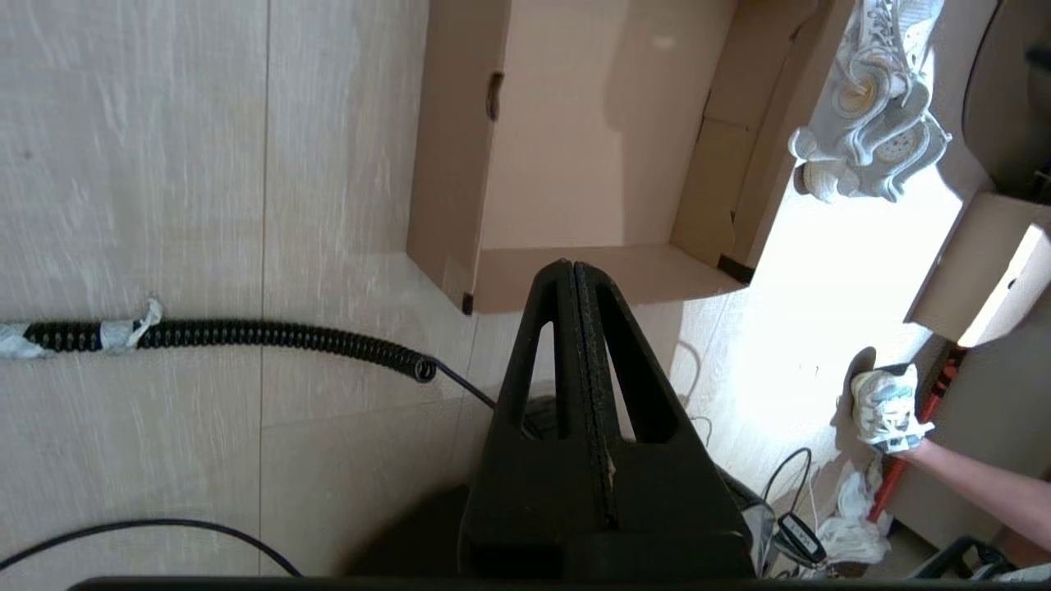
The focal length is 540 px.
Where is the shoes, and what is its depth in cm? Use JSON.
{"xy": [870, 122], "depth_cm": 57.4}
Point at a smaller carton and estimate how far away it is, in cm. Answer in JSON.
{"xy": [976, 271], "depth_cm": 105.4}
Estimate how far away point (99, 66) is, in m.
0.33
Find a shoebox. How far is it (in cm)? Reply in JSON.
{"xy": [575, 122], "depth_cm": 50.8}
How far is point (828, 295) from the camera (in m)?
0.92
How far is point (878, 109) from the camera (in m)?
0.53
